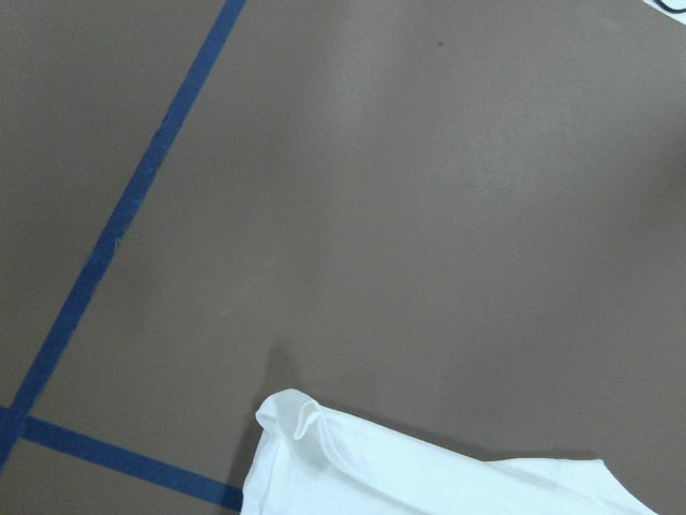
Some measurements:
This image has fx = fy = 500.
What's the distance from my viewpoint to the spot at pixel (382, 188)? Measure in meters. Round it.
0.28 m.
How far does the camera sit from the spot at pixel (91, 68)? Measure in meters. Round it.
Maybe 0.26 m.
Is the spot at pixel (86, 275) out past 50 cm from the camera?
no
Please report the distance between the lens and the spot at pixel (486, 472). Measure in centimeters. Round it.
I'd estimate 27 cm.
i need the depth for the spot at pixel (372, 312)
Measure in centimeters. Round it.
I'd estimate 27 cm.
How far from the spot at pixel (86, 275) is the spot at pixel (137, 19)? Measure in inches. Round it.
Somewhere around 6 in.
